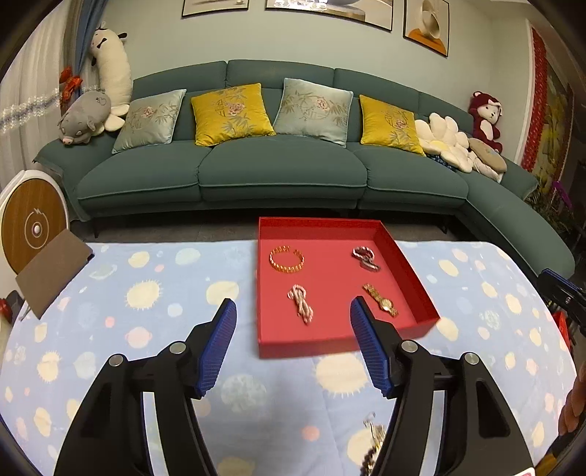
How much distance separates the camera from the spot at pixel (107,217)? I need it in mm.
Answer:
I'd estimate 1106 millimetres.
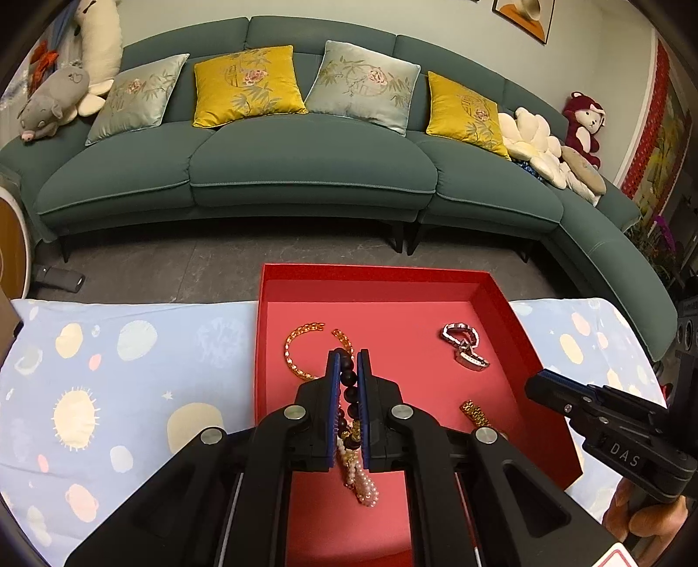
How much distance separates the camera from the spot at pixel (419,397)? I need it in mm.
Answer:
I'd estimate 214 millimetres.
